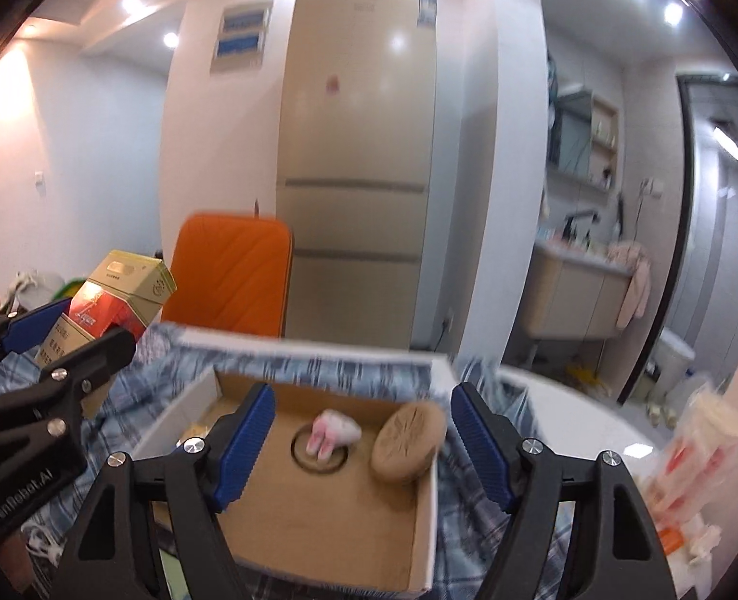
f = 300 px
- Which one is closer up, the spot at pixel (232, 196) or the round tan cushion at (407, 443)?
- The round tan cushion at (407, 443)
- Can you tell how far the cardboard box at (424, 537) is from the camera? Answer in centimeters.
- About 15.4 centimeters
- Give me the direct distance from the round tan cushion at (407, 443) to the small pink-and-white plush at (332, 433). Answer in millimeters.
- About 69 millimeters
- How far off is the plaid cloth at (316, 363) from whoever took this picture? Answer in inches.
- About 15.5 inches
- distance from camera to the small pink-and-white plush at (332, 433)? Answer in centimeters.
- About 24.7 centimeters
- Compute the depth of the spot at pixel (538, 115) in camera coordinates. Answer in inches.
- About 34.2 inches
